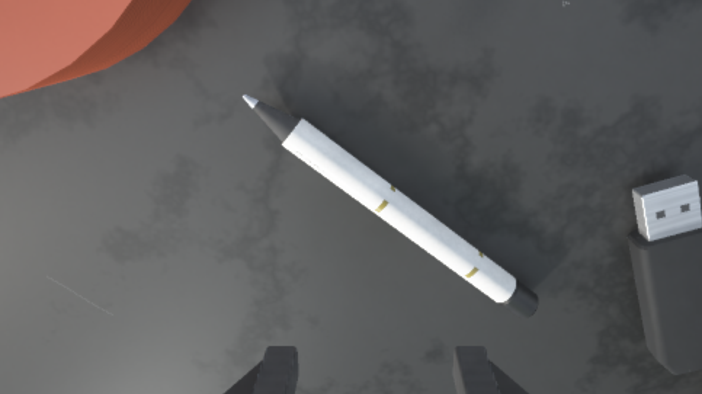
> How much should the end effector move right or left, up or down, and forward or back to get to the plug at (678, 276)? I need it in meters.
right by 0.070m, up by 0.006m, forward by 0.020m
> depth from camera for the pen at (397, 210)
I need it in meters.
about 0.102m
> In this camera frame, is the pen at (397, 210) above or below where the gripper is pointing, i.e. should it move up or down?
up
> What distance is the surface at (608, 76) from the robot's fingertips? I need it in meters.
about 0.076m
